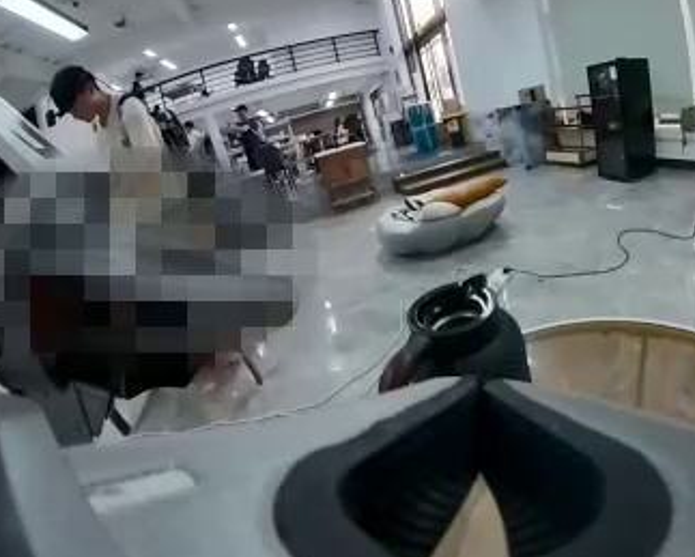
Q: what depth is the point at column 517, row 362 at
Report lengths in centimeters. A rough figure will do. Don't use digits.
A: twenty-nine centimetres
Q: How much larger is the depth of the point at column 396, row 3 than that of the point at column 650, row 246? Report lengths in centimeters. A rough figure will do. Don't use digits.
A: four hundred fifty-four centimetres
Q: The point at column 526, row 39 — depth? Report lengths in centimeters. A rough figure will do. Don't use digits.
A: two hundred ninety-two centimetres
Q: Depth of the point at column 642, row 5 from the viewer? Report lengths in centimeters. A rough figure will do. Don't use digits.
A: one hundred forty-two centimetres
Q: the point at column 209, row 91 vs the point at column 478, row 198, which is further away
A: the point at column 209, row 91
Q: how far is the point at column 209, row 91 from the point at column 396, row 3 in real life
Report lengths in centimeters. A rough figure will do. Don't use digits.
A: five hundred forty centimetres
